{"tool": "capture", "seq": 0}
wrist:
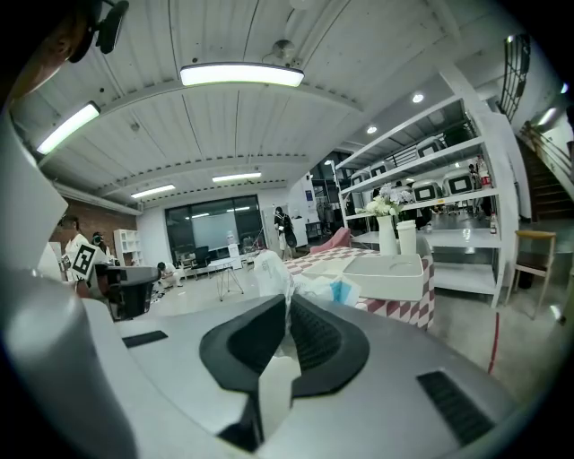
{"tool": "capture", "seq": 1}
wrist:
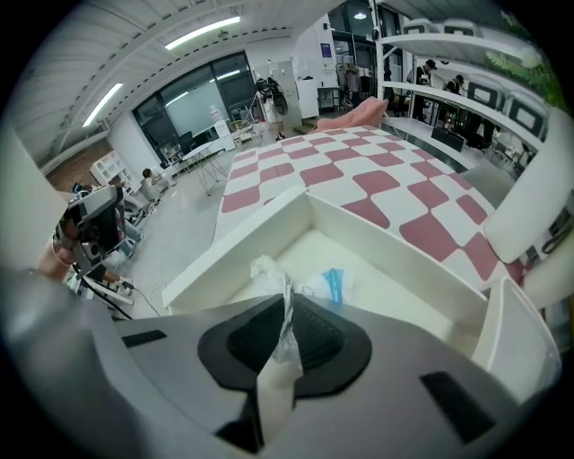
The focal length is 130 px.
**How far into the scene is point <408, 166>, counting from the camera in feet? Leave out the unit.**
0.8

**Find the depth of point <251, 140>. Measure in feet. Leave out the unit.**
11.5

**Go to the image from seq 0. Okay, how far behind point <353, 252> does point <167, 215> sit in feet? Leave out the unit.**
10.4

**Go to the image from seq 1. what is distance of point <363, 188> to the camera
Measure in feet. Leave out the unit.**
0.7

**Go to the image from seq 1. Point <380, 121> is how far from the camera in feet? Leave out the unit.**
3.1

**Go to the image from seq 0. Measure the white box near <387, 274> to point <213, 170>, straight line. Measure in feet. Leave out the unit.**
13.7

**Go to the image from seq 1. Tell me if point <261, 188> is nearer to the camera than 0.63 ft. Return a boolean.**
False

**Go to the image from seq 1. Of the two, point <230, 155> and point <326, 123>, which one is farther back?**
point <230, 155>

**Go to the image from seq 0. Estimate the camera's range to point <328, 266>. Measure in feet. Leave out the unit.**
2.1

